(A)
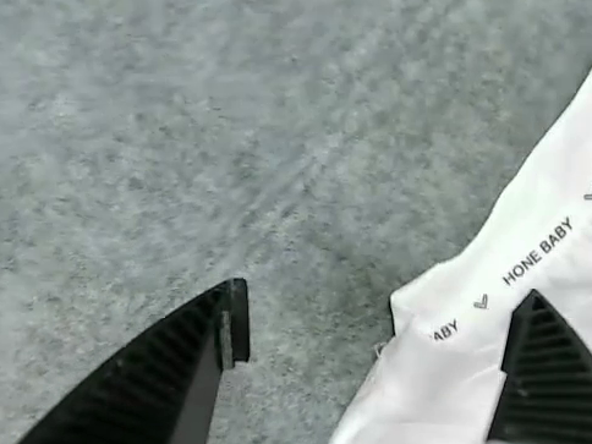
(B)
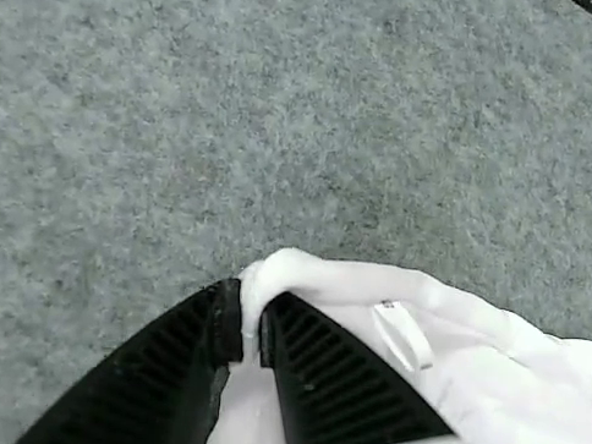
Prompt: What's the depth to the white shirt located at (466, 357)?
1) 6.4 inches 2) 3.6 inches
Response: 1) 6.4 inches

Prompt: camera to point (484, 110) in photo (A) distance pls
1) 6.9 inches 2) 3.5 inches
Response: 1) 6.9 inches

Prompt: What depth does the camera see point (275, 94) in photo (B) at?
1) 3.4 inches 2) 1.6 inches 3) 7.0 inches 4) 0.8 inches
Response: 3) 7.0 inches

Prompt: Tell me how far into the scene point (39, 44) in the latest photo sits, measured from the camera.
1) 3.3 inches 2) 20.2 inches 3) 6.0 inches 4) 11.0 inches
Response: 3) 6.0 inches

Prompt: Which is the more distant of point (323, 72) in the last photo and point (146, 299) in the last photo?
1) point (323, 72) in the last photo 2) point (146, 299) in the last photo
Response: 1) point (323, 72) in the last photo

